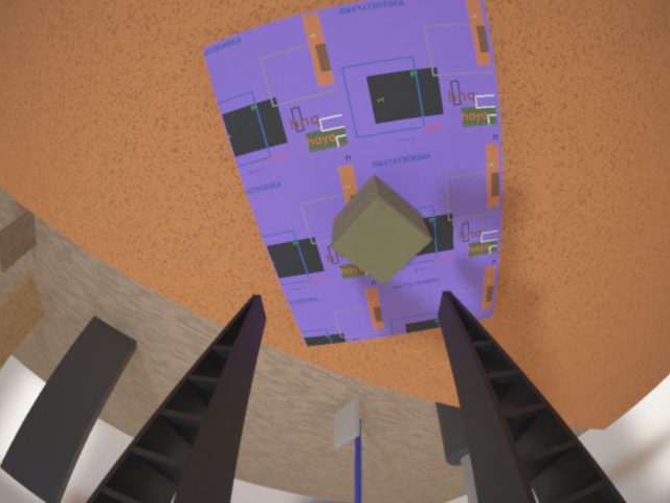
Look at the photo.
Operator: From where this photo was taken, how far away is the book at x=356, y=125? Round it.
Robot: About 15 cm
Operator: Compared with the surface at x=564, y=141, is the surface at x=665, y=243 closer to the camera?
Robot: No
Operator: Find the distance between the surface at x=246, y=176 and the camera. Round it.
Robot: About 17 cm
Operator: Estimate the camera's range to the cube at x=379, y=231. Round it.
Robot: About 14 cm
